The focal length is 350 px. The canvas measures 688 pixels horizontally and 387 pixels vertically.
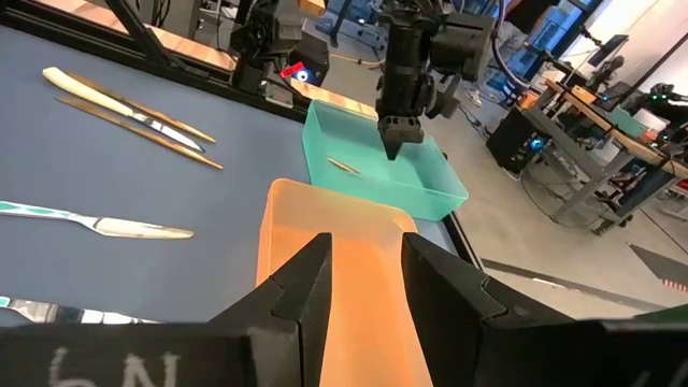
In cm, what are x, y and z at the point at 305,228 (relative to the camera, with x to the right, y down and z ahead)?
(-4.4, 4.6, 43.8)

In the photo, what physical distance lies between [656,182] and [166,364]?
145.78 inches

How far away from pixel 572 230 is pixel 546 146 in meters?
0.940

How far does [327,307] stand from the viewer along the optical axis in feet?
0.285

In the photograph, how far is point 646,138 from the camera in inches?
105.96

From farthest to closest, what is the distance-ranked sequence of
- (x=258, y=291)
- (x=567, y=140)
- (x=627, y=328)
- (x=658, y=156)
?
(x=567, y=140), (x=658, y=156), (x=258, y=291), (x=627, y=328)

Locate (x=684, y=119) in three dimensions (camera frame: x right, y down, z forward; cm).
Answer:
(260.8, -54.2, 264.0)

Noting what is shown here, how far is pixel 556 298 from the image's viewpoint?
7.000 feet

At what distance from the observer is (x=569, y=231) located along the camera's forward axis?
293.8 cm

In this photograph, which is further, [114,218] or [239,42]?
[239,42]

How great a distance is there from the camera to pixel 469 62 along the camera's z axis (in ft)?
1.358

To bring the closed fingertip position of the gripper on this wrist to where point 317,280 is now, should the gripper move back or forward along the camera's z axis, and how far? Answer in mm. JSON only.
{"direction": "back", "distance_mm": 35}

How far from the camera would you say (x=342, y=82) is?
3.326 metres

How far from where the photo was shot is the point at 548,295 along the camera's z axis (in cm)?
212.5

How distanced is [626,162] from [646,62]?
1.243 m

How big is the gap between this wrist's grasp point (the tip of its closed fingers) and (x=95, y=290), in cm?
28.3

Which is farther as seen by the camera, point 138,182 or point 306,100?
point 306,100

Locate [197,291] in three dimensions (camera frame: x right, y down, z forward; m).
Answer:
(-0.133, 0.093, 0.323)

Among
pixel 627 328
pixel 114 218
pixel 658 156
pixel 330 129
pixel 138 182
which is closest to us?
pixel 627 328

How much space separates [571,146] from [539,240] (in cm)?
104.7

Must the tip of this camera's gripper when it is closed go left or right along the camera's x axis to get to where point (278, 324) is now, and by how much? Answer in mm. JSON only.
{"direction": "left", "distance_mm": 21}

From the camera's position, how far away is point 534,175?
350.3cm

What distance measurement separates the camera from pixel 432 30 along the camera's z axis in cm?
43.1

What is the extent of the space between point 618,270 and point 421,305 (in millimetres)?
3513

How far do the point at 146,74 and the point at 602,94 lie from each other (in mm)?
3919

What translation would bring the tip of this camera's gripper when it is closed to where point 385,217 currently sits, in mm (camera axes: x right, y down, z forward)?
(46, 15, 338)
